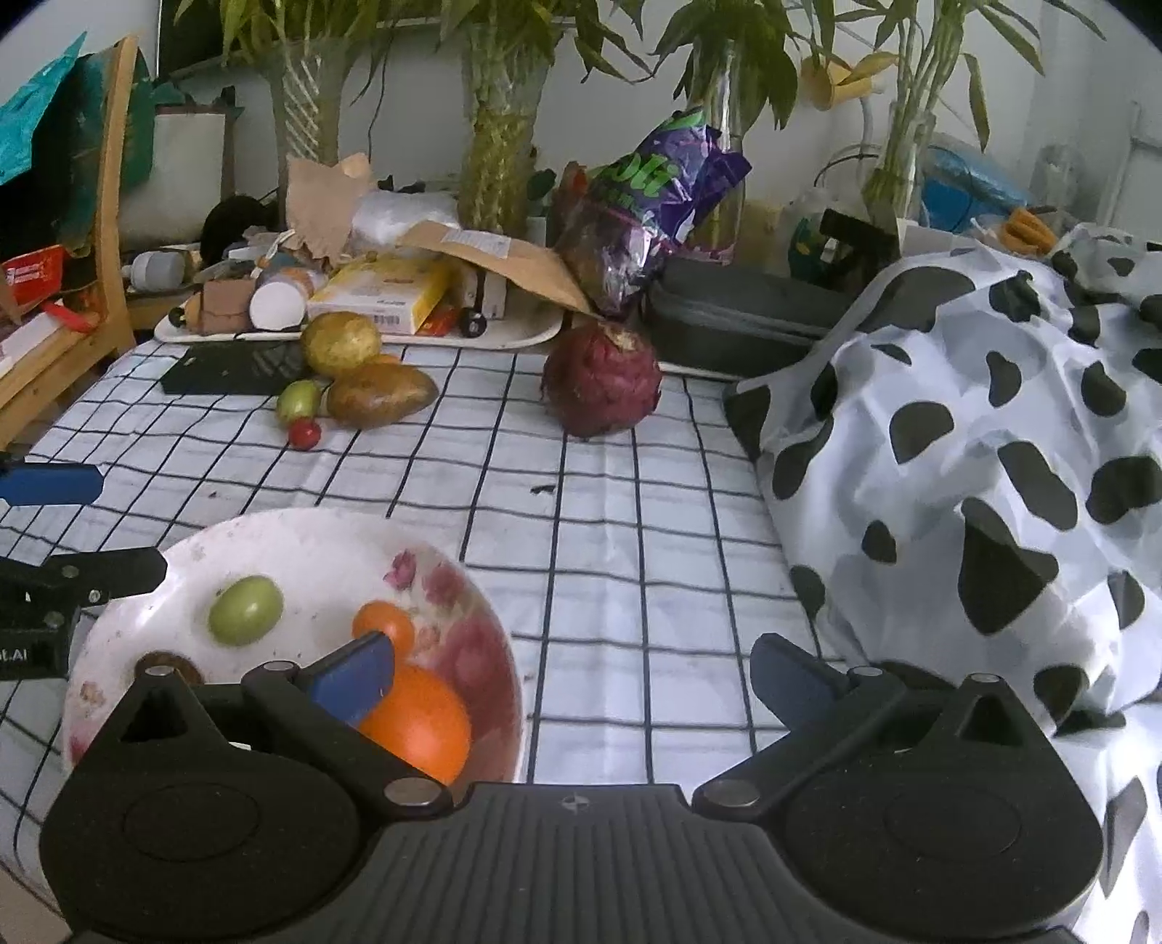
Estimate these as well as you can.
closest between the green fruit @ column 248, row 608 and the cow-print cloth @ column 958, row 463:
green fruit
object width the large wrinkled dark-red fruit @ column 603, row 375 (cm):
7.5
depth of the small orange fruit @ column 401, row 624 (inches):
8.2
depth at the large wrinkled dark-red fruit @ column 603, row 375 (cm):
32.6
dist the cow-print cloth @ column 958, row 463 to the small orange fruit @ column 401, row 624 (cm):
32.0
